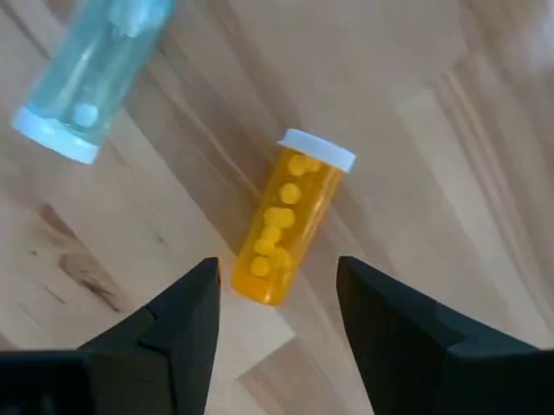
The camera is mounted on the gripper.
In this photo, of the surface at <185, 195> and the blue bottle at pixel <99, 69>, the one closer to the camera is the blue bottle at pixel <99, 69>.
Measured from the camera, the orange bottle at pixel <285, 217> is 131 mm away.
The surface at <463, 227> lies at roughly 170 mm from the camera.
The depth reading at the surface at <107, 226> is 138 mm.
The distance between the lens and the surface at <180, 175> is 140 mm.
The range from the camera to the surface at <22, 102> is 125 mm.
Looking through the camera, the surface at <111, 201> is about 136 mm away.
